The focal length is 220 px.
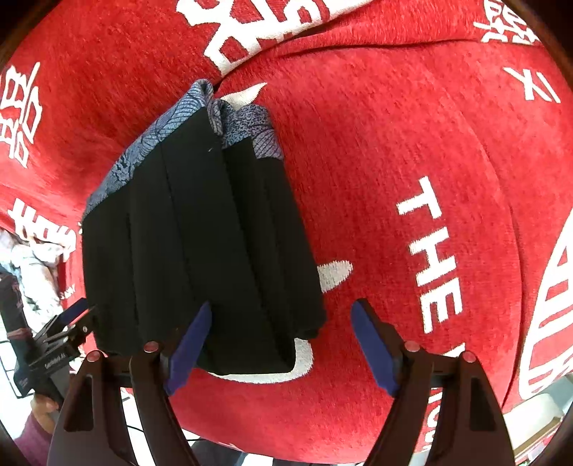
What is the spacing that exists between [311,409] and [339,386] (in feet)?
0.307

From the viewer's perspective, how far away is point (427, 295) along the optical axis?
308mm

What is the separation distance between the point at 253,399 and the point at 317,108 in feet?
2.144

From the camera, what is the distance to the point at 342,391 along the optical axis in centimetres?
35.2

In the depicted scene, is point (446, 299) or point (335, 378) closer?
point (446, 299)

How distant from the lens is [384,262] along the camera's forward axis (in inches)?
13.31

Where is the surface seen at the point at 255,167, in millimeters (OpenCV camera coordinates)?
(-36, -108, 297)

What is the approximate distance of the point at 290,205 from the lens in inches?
12.84

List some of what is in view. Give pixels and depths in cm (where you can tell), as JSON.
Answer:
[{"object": "pants", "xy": [201, 251]}, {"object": "red plush cover", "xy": [376, 179], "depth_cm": 34.5}]

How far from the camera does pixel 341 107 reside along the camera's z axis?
0.367m

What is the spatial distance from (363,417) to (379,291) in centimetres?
28.8

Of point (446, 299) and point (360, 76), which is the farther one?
point (360, 76)

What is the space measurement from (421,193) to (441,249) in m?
0.103

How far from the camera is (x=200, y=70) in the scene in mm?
357

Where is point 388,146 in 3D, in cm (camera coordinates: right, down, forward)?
(19.5, -17.7, 33.8)

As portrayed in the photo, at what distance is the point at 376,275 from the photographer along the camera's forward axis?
0.341 metres

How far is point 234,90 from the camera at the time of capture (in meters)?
0.438
